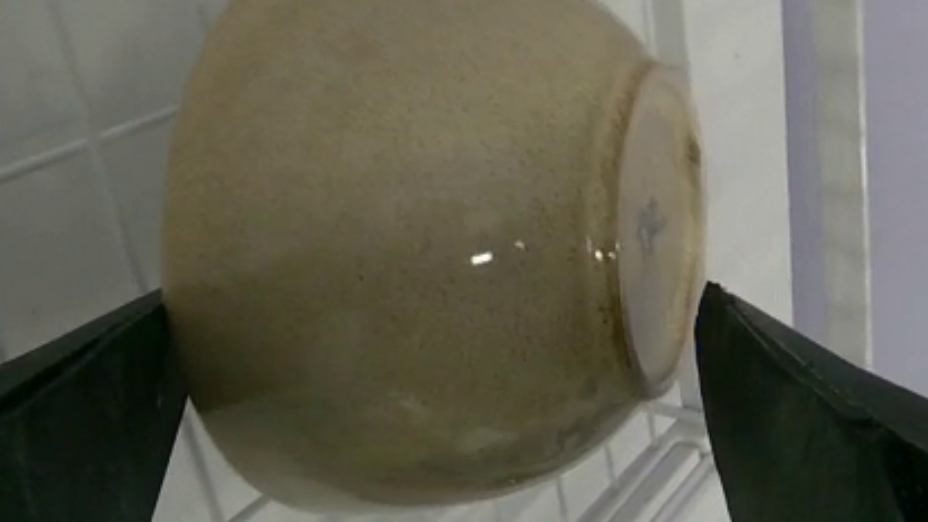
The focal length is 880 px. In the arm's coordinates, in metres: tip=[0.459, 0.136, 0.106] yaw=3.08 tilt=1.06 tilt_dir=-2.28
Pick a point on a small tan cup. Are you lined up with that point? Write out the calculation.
Small tan cup: pixel (433, 217)
Spot straight below the gripper: (441, 310)
Error right in the picture ~ -0.022 m
Error up in the picture ~ 0.020 m
Picture right, in the arm's axes = (cos(yaw), sin(yaw)) = (cos(3.08), sin(3.08)) = (-0.998, 0.062)
Picture up, in the arm's axes = (-sin(yaw), cos(yaw)) = (-0.062, -0.998)
Move = error right * picture right + error up * picture up = -0.022 * (-0.998, 0.062) + 0.020 * (-0.062, -0.998) = (0.021, -0.021) m
Goal = tip + move = (0.459, 0.136) + (0.021, -0.021) = (0.480, 0.115) m
Distance to move = sqrt(0.021**2 + (-0.021)**2) = 0.030 m
Lined up (within 0.02 m)? 0.030 >= 0.02, so no
